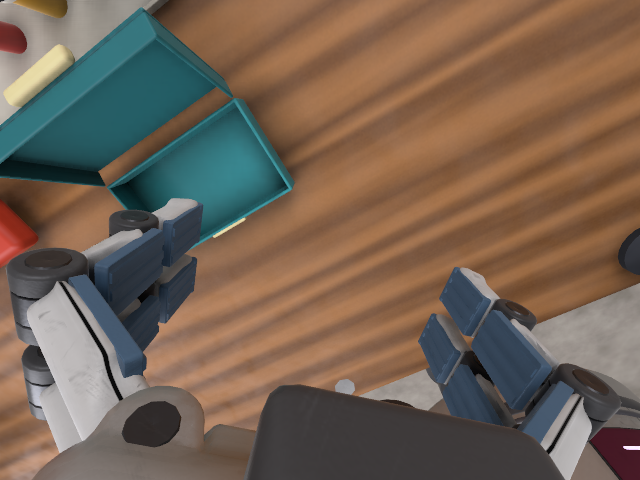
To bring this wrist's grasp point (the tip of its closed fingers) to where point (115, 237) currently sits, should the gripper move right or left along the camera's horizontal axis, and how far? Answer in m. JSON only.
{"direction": "left", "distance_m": 0.063}

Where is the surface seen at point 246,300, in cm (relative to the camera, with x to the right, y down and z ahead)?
(-8.8, 7.3, 36.1)

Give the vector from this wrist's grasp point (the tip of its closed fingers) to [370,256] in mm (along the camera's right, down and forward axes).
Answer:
(56, 0, 188)

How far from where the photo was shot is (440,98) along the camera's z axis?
0.27m

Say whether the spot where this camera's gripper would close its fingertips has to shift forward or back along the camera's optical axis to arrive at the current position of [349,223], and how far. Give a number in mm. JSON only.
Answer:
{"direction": "forward", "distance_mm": 173}

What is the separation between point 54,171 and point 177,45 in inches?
5.87

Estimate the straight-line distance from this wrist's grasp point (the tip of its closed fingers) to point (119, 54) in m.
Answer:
0.17

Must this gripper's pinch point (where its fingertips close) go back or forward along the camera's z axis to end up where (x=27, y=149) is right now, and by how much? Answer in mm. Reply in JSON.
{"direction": "forward", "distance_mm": 62}

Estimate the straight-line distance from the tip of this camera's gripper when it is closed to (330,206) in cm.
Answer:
17.5

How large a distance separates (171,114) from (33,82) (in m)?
0.09

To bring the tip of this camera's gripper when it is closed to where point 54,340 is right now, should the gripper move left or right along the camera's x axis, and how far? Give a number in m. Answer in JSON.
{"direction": "left", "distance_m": 0.054}

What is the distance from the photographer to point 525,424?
0.07m

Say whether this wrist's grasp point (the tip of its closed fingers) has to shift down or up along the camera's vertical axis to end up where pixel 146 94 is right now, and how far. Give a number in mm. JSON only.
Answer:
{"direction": "up", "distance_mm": 125}

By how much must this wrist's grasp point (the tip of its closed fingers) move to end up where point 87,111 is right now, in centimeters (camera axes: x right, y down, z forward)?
(-15.9, -10.7, 5.7)

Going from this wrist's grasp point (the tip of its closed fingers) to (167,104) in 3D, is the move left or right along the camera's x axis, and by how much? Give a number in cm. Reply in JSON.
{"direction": "left", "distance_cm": 12.2}

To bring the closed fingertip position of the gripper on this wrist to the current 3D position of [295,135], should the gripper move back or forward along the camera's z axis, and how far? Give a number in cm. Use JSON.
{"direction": "forward", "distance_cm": 13.9}

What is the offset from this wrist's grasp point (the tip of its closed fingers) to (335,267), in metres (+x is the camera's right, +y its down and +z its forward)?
(0.017, 0.012, 0.194)

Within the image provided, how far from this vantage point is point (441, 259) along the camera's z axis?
1.106ft

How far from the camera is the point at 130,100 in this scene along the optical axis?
8.50 inches

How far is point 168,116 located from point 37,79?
0.09 metres
